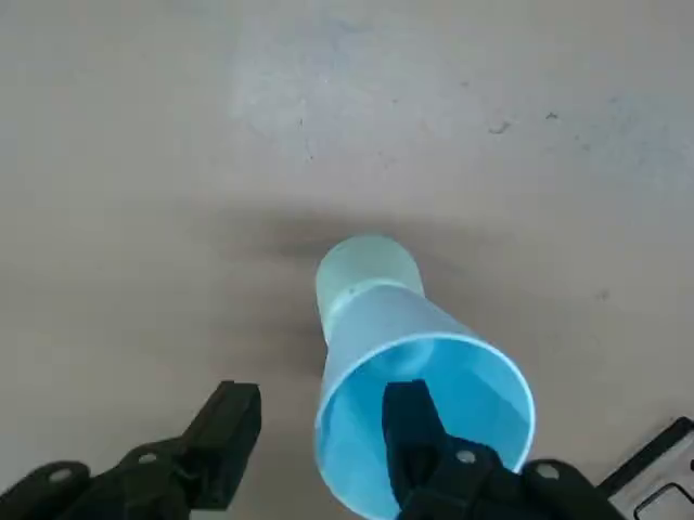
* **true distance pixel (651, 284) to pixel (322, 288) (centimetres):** 23.9
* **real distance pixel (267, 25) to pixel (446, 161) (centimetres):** 14.1
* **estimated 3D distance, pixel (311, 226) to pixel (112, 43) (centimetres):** 16.7
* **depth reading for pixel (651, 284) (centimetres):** 30.3
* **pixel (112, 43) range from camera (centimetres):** 25.7
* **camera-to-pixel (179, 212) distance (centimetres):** 28.3
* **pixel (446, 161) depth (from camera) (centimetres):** 27.9
